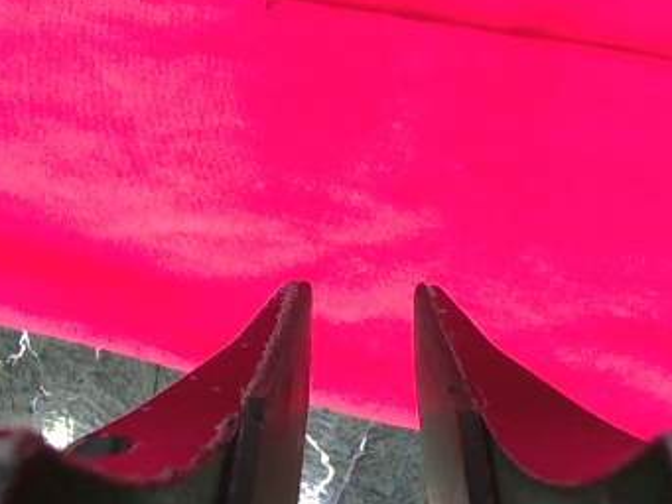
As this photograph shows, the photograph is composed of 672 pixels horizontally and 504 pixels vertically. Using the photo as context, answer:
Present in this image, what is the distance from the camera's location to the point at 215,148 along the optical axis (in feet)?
0.645

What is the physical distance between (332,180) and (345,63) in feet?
0.098

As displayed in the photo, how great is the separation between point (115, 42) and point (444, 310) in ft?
0.370

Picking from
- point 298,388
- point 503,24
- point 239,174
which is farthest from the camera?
point 239,174

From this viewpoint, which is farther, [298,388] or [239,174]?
[239,174]

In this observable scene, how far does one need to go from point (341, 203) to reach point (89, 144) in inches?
2.63

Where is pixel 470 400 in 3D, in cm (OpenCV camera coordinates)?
(1.5, 1.7, 8.9)

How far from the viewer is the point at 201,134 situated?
0.196 metres

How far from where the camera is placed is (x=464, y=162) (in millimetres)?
190

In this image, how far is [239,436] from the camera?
81 mm

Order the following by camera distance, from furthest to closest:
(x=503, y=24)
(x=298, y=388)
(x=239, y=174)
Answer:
(x=239, y=174) > (x=503, y=24) > (x=298, y=388)

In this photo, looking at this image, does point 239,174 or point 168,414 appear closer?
point 168,414

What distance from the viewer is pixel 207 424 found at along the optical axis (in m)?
0.085

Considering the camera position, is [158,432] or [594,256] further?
[594,256]

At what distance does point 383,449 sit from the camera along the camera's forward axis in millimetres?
233

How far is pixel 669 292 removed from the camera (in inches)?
7.77

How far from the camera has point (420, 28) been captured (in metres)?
0.179

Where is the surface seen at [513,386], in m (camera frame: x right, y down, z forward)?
(0.022, 0.016, 0.094)

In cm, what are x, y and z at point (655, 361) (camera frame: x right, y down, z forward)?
(8.6, 2.9, 20.5)

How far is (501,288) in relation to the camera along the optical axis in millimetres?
203

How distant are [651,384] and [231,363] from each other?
14.4 centimetres

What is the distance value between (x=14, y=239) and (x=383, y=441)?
119mm

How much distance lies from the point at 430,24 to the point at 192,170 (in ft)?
0.232
